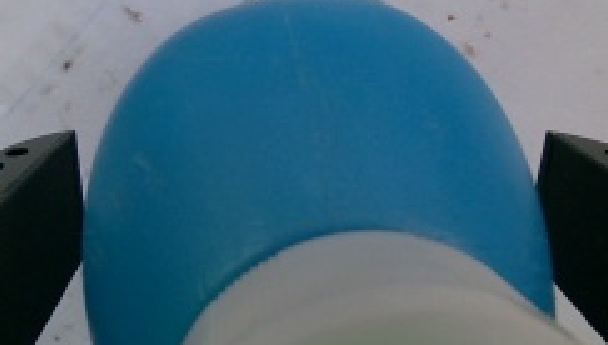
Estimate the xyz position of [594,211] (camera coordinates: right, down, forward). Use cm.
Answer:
(4.8, 0.6, 9.4)

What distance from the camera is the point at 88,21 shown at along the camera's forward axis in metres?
0.195

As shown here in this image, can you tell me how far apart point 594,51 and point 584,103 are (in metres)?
0.021

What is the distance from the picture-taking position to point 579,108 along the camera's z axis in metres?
0.231

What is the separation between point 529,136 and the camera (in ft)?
0.756

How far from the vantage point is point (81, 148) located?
0.672 ft

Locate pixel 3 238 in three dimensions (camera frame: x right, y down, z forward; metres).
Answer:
(-0.043, 0.010, 0.075)

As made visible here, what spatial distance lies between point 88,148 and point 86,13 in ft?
0.170

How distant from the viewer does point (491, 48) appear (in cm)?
22.0

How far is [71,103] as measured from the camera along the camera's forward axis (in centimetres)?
20.0

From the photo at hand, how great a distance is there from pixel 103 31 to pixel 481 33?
5.77 inches

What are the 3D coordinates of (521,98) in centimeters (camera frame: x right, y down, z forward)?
(8.7, -3.0, 22.6)

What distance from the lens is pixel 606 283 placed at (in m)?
0.091

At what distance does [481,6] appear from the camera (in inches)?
8.47

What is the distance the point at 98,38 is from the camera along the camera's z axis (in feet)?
0.645
